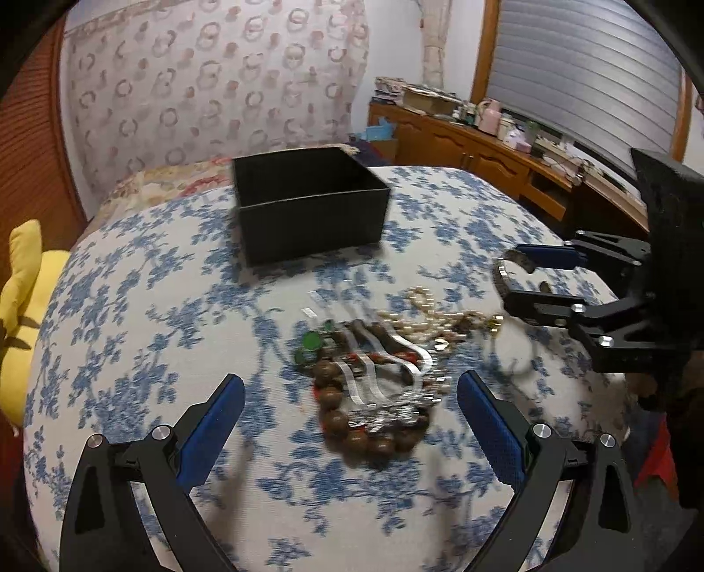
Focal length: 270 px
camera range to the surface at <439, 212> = 312 millimetres
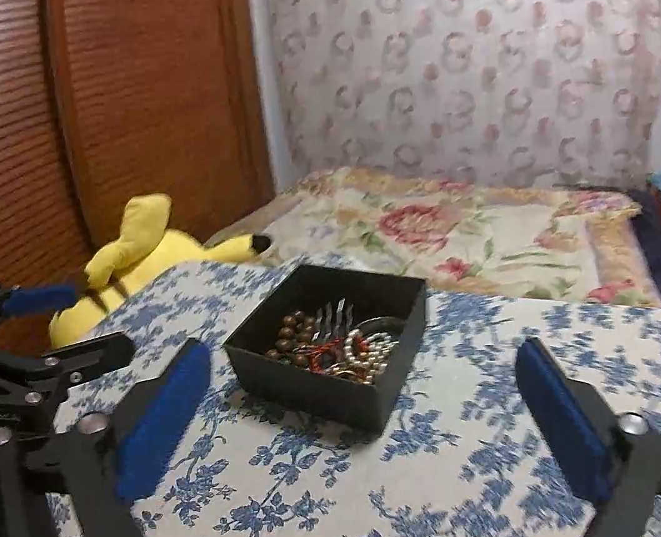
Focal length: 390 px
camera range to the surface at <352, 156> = 2252 millimetres
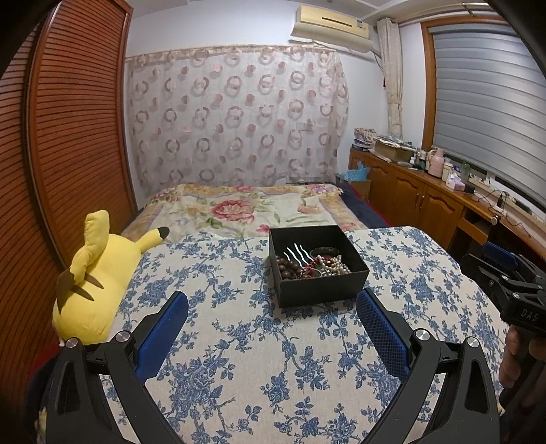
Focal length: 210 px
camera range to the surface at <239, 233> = 967 millimetres
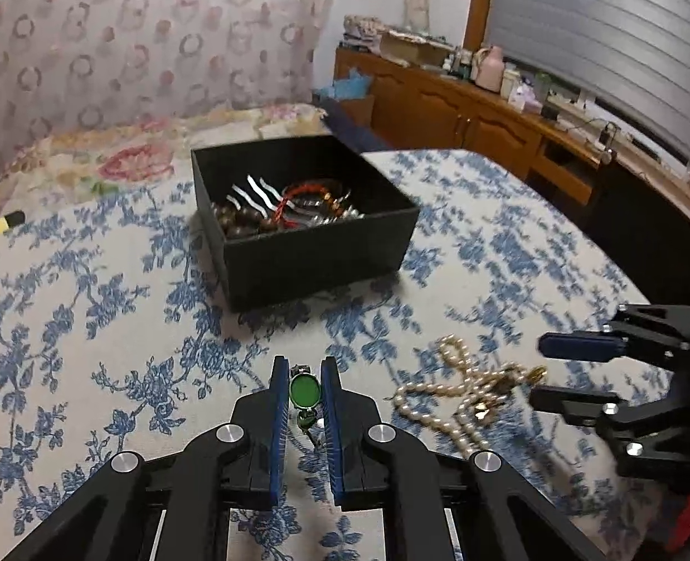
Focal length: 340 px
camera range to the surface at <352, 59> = 1863 millimetres
